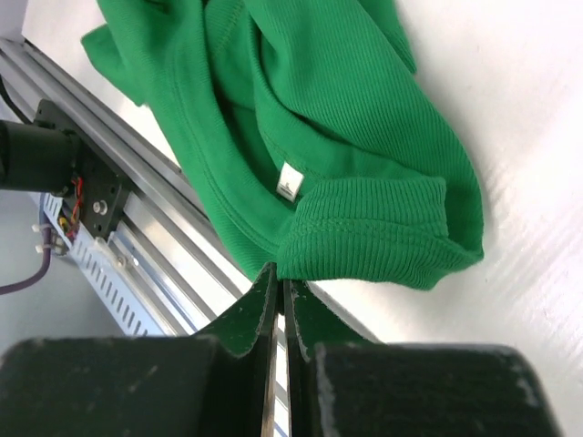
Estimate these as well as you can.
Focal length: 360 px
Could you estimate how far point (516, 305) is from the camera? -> 5.8 inches
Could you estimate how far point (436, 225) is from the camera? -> 5.1 inches
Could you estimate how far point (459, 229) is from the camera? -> 6.0 inches
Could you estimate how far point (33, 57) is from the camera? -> 17.8 inches
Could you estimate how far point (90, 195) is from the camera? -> 13.1 inches
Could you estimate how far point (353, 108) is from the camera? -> 6.2 inches
